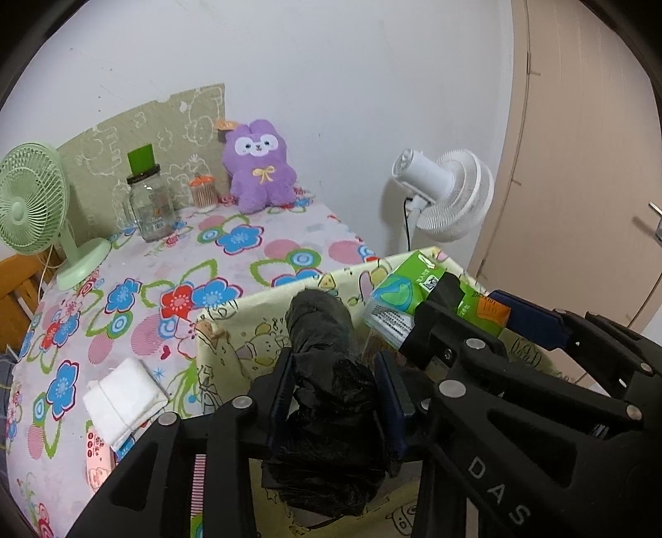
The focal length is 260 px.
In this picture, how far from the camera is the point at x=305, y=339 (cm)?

About 9.7 centimeters

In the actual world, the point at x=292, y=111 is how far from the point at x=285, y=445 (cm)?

About 63.8 centimeters

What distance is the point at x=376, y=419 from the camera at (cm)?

About 8.0 centimeters

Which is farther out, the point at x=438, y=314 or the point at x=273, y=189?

The point at x=273, y=189

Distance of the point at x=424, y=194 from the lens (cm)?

About 61.3 centimeters

